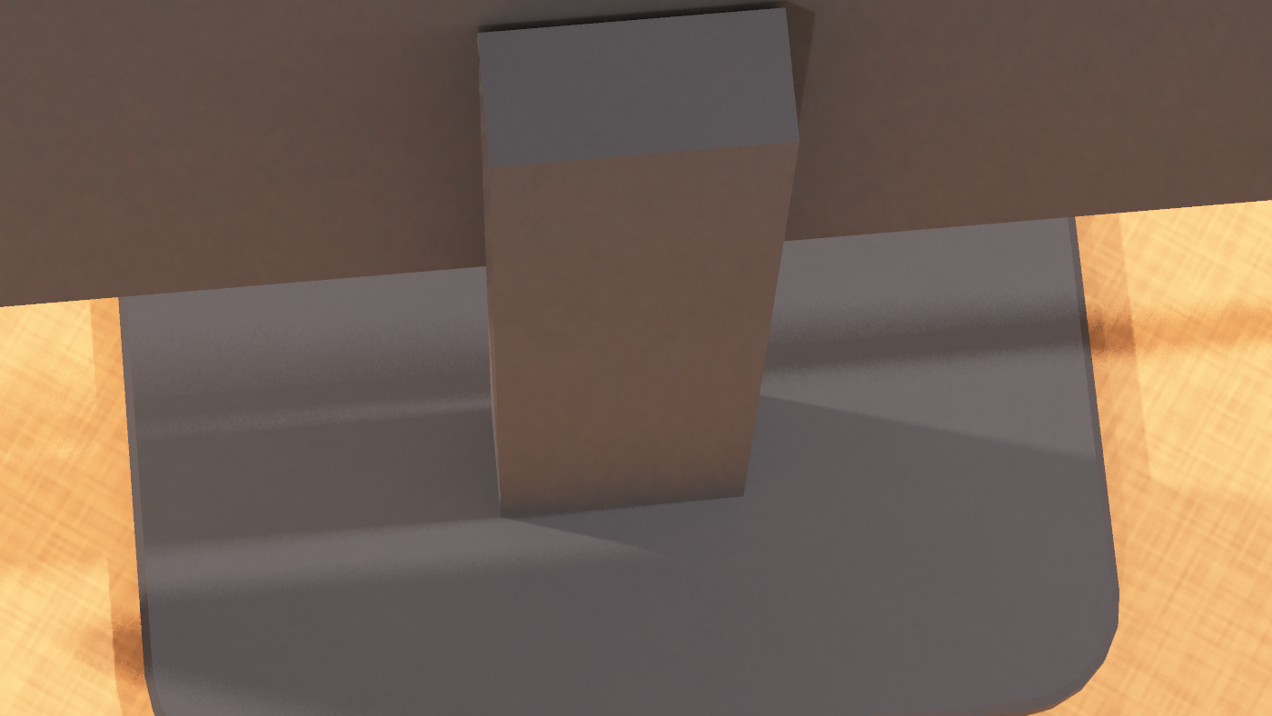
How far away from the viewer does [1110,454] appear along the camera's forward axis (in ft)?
3.967

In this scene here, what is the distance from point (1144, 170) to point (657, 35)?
162mm

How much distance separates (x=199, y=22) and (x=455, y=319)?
288 mm

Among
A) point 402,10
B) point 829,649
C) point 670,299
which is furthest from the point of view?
point 829,649

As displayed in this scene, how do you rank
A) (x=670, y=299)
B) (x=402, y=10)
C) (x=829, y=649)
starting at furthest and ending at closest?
(x=829, y=649) > (x=670, y=299) > (x=402, y=10)

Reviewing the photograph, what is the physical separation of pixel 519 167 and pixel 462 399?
27.0 cm

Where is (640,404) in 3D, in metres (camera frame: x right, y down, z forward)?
(0.001, 0.010, 1.105)

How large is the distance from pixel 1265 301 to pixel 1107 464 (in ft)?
0.177

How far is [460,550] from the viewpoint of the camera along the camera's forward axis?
3.906ft

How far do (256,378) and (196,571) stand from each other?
0.047 m

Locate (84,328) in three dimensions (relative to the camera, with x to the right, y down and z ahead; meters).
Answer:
(-0.126, -0.007, 1.213)

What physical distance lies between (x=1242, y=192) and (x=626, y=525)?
0.179 m

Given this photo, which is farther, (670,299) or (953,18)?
(670,299)

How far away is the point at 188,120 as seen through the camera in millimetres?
977

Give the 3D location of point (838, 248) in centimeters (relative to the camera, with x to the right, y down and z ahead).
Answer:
(4.6, -2.5, 121.0)

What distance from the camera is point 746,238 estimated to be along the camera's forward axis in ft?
3.251

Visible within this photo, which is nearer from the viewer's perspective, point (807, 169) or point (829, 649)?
point (807, 169)

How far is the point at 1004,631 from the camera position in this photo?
118.8 centimetres

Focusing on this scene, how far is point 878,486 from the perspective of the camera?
1196 mm

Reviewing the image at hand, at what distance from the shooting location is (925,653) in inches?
46.70

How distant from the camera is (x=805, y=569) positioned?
119.1cm

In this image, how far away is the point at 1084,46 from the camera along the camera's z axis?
984mm

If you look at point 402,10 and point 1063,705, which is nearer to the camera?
point 402,10
